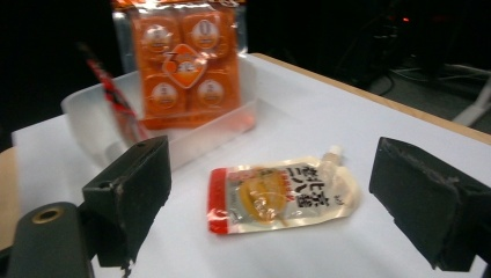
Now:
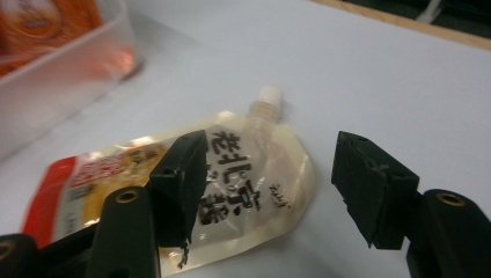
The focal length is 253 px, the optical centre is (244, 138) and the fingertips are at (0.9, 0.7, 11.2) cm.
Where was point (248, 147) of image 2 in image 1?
[322, 175]
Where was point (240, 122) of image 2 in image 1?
[317, 162]
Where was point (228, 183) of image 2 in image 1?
[312, 190]
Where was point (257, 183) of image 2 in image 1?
[327, 193]
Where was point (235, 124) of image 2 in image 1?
[314, 163]
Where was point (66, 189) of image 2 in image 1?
[227, 181]
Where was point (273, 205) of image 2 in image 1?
[336, 204]
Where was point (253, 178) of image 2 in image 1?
[325, 190]
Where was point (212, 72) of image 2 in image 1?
[299, 134]
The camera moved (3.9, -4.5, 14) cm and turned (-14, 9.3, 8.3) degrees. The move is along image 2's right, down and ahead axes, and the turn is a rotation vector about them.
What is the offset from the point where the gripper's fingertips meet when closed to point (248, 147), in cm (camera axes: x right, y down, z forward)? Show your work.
In image 1: (322, 175)
Lens distortion: small
Without the rotation = (322, 175) rotated by (14, -9.3, -8.3) degrees = (279, 104)
Disparity in y = 104 - 147 = -43 px
Pixels from centre = 104 - 138 = -34 px
Depth = (focal length · move down - pixels from centre · move ahead) / disparity = (253 · (-4.5) - (-34) · 14) / (-43) = (-1138.5 - (-476)) / (-43) = -662.5 / (-43) = 15.4 cm
Right of the camera = (x - centre x) · depth / focal length = (248 - 244) · 15.4 / 253 = 0.2 cm
Down from the camera = (y - centre y) · depth / focal length = (147 - 138) · 15.4 / 253 = 0.5 cm
From the fingertips = (right, down, depth) - fingertips = (0.2, 0.5, 15.4) - (0.9, 0.7, 11.2) = (-0.7, -0.2, 4.2) cm
Between the fingers? no
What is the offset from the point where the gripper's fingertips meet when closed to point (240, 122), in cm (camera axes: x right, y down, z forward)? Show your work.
In image 1: (317, 162)
Lens distortion: small
Without the rotation = (317, 162) rotated by (14, -9.3, -8.3) degrees = (273, 92)
Disparity in x = 273 - 240 = 33 px
Pixels from centre = 273 - 244 = 29 px
Depth = (focal length · move right - pixels from centre · move ahead) / disparity = (253 · 3.9 - 29 · 14) / 33 = (986.7 - 406) / 33 = 580.7 / 33 = 17.6 cm
Right of the camera = (x - centre x) · depth / focal length = (240 - 244) · 17.6 / 253 = -0.3 cm
Down from the camera = (y - centre y) · depth / focal length = (122 - 138) · 17.6 / 253 = -1.1 cm
From the fingertips = (right, down, depth) - fingertips = (-0.3, -1.1, 17.6) - (0.9, 0.7, 11.2) = (-1.2, -1.8, 6.4) cm
Between the fingers? no
